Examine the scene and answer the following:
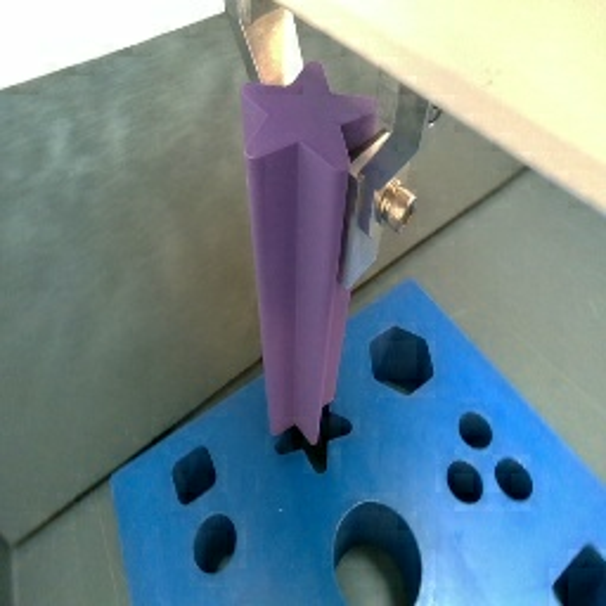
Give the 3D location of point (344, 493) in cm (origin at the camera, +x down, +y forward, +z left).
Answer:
(7.7, 20.1, -2.6)

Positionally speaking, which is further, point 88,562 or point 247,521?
point 88,562

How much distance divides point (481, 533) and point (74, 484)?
257 mm

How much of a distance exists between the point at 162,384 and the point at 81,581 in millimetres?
103

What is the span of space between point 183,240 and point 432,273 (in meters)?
0.230

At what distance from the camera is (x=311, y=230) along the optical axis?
132 mm

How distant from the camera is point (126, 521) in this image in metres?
0.200

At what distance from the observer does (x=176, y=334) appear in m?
0.280

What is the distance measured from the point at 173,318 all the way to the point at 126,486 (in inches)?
3.87

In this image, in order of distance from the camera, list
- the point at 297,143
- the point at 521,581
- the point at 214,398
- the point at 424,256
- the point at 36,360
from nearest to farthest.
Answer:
the point at 297,143, the point at 521,581, the point at 36,360, the point at 214,398, the point at 424,256

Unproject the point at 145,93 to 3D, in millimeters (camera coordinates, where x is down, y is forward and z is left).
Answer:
(-118, 273, 111)

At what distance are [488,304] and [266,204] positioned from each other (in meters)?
0.280

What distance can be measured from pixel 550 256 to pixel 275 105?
35.3 cm

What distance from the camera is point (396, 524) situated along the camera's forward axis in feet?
0.651

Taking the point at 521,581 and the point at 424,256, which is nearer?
the point at 521,581

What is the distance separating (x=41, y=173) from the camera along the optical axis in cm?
24.7

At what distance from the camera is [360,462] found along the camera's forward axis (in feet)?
0.686

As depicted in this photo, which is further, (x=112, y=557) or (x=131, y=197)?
(x=131, y=197)

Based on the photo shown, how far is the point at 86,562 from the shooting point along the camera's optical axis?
238 mm

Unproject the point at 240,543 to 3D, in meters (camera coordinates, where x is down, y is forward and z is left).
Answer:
(0.092, 0.191, 0.029)

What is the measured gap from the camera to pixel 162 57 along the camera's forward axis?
27.8 cm

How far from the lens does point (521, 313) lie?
1.062ft

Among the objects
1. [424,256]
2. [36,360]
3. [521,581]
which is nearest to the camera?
[521,581]
